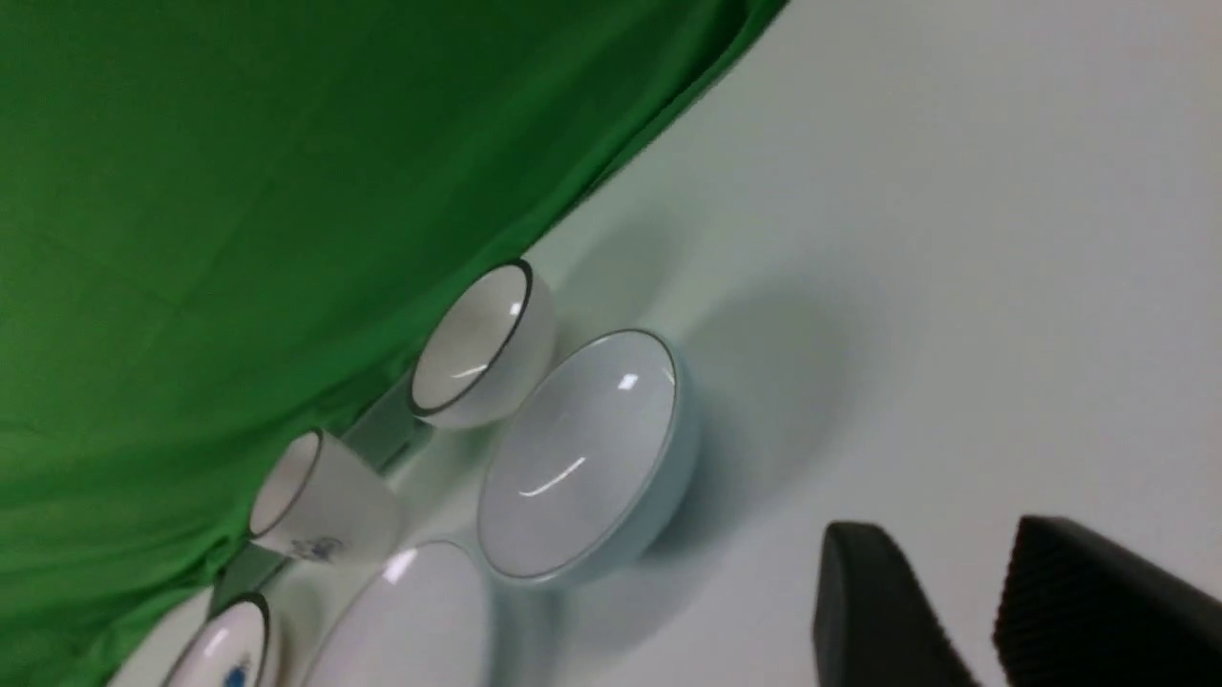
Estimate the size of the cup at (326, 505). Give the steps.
Real size ≈ 9.6 cm
Edge pixels: (267, 476), (397, 541)
Apparent size = √((397 - 267)² + (541 - 476)²) = 145 px
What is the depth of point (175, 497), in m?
0.757
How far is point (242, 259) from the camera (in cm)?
65.5
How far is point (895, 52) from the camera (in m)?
0.464
